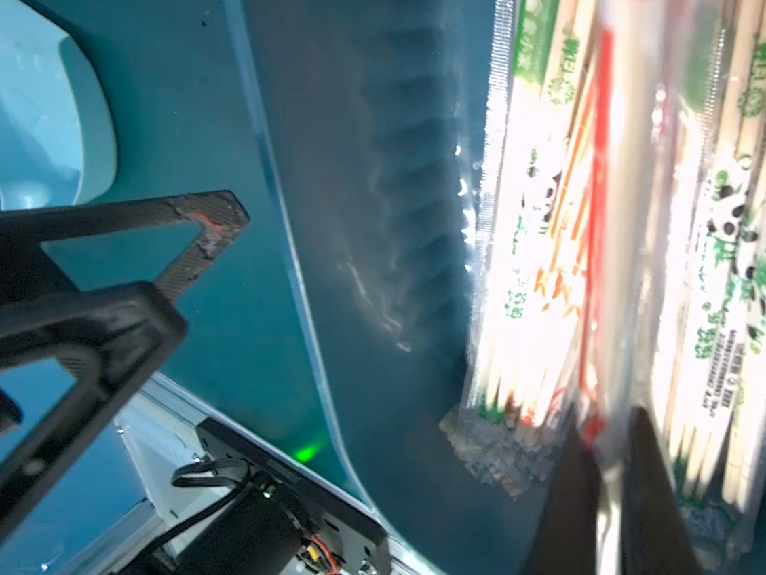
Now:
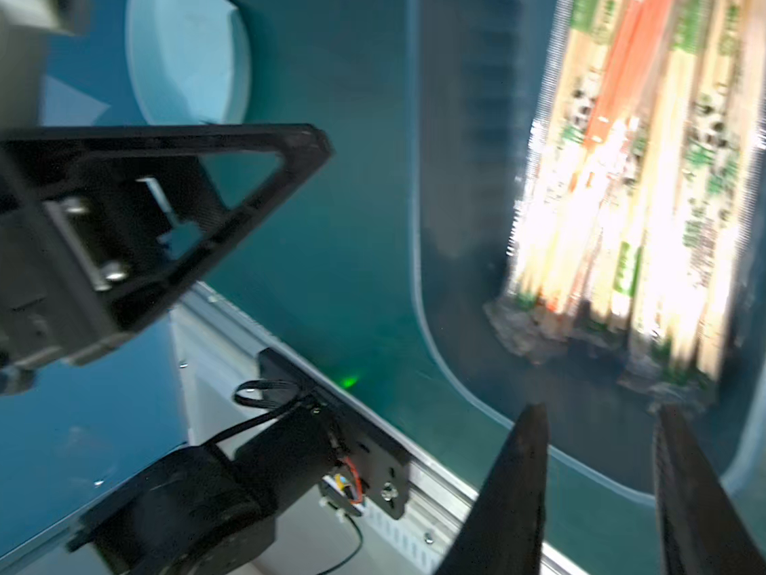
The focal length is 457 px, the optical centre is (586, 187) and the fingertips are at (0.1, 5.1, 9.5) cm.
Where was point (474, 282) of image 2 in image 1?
[432, 387]
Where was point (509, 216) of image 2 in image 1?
[462, 313]
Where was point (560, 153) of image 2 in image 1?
[517, 246]
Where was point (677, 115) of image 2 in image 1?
[679, 193]
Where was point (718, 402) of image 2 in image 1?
[755, 540]
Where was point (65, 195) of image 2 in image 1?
out of view
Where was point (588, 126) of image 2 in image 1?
[552, 212]
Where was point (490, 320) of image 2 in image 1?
[450, 439]
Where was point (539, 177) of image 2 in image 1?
[491, 270]
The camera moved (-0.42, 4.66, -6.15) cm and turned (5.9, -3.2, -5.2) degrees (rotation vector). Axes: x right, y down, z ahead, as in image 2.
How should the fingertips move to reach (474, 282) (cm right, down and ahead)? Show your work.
Same point in image 1: (432, 387)
Lens distortion: small
Without the rotation = (432, 387) rotated by (-5.9, 3.2, 5.2) degrees = (433, 427)
Disparity in y = 427 - 282 = 145 px
Pixels from centre = 427 - 187 = 240 px
Depth = (focal length · move down - pixels from centre · move ahead) / disparity = (457 · 4.66 - 240 · (-6.15)) / 145 = (2129.62 - (-1476)) / 145 = 3605.62 / 145 = 24.9 cm
Right of the camera ≈ -6.1 cm
Down from the camera ≈ 4.8 cm
Offset = (right, down, depth) - fingertips = (-6.1, 4.8, 24.9) - (0.1, 5.1, 9.5) = (-6.2, -0.3, 15.4) cm
If I closed now, would that point be between the fingertips? no
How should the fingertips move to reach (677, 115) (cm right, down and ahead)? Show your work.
Same point in image 1: (679, 193)
Lens distortion: small
Without the rotation = (679, 193) rotated by (-5.9, 3.2, 5.2) degrees = (704, 250)
Disparity in y = 250 - 115 = 135 px
Pixels from centre = 250 - 187 = 63 px
Depth = (focal length · move down - pixels from centre · move ahead) / disparity = (457 · 4.66 - 63 · (-6.15)) / 135 = (2129.62 - (-387.45)) / 135 = 2517.07 / 135 = 18.6 cm
Right of the camera ≈ 3.7 cm
Down from the camera ≈ -2.7 cm
Offset = (right, down, depth) - fingertips = (3.7, -2.7, 18.6) - (0.1, 5.1, 9.5) = (3.6, -7.8, 9.1) cm
If I closed now, would that point be between the fingertips? no
